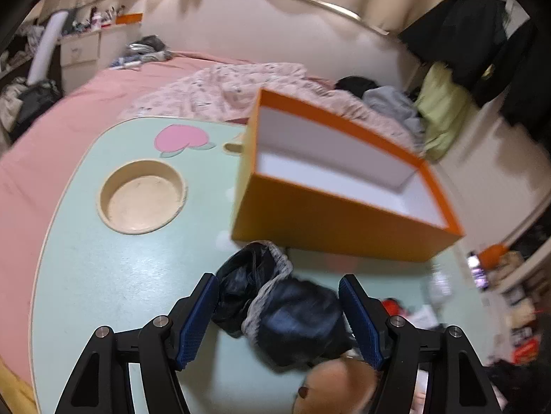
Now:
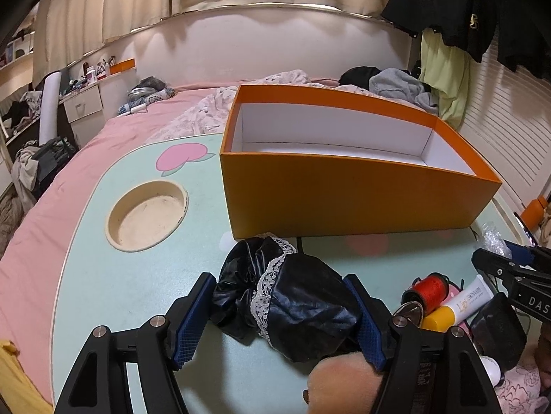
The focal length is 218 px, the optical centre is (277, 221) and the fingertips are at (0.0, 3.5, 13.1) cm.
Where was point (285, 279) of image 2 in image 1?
[283, 295]
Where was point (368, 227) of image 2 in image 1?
[345, 250]
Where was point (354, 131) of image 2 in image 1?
[348, 156]
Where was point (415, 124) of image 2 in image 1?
[403, 161]
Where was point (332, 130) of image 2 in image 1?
[329, 150]
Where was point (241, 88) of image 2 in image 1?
[263, 92]
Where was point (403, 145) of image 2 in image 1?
[385, 177]
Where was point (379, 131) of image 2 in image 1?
[370, 161]
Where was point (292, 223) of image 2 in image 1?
[286, 236]
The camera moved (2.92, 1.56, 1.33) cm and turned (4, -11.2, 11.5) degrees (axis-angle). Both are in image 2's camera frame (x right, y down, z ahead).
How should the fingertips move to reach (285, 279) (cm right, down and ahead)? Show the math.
In image 1: (283, 295)
Lens distortion: small
With the camera's turn undone = (283, 295) rotated by (-4, 11.2, -11.5) degrees = (344, 308)
Disparity in x = 344 - 285 = 59 px
Pixels from centre = 344 - 277 = 67 px
Depth = (focal length · move right - pixels from centre · move ahead) / disparity = (218 · 2.92 - 67 · 1.33) / 59 = (636.56 - 89.11) / 59 = 547.45 / 59 = 9.3 cm
Right of the camera = (x - centre x) · depth / focal length = (285 - 277) · 9.3 / 218 = 0.3 cm
Down from the camera = (y - centre y) · depth / focal length = (279 - 221) · 9.3 / 218 = 2.5 cm
Offset = (right, down, depth) - fingertips = (0.3, 2.5, 9.3) - (0.0, 3.5, 13.1) = (0.3, -1.0, -3.8) cm
Between the fingers? no
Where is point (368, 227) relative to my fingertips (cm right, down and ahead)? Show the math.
In image 1: (345, 250)
Lens distortion: small
With the camera's turn undone = (345, 250) rotated by (-4, 11.2, -11.5) degrees = (403, 249)
Disparity in x = 403 - 368 = 35 px
Pixels from centre = 403 - 277 = 126 px
Depth = (focal length · move right - pixels from centre · move ahead) / disparity = (218 · 2.92 - 126 · 1.33) / 35 = (636.56 - 167.58) / 35 = 468.98 / 35 = 13.4 cm
Right of the camera ≈ 6.0 cm
Down from the camera ≈ 0.3 cm
Offset = (right, down, depth) - fingertips = (6.0, 0.3, 13.4) - (0.0, 3.5, 13.1) = (6.0, -3.2, 0.3) cm
Between the fingers? no
